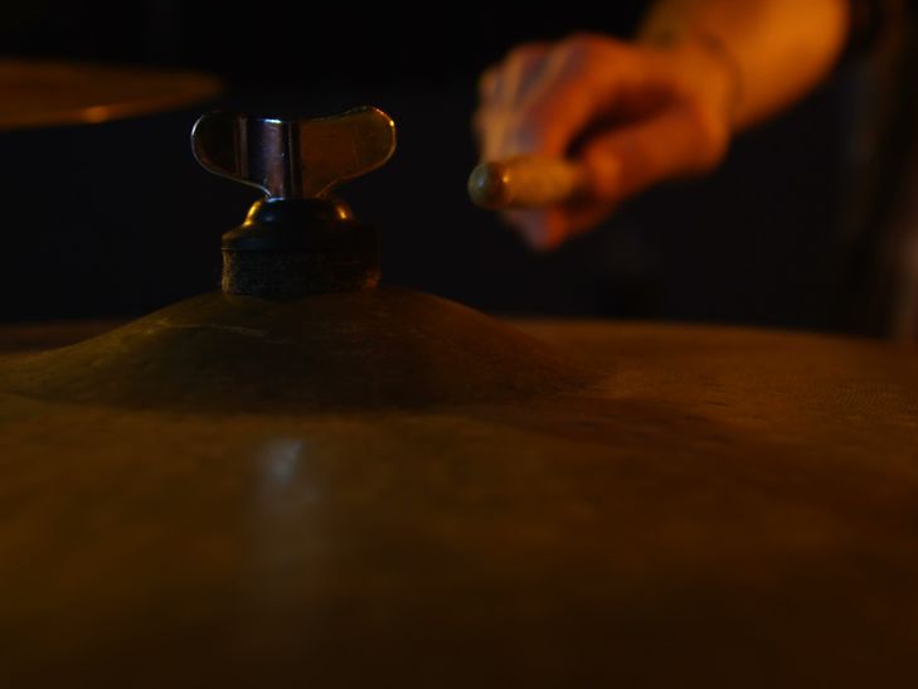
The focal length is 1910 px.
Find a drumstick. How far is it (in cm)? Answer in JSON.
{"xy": [525, 182], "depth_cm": 73.1}
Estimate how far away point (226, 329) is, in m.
0.607
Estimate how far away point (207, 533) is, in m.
0.502
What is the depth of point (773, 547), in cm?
50.5
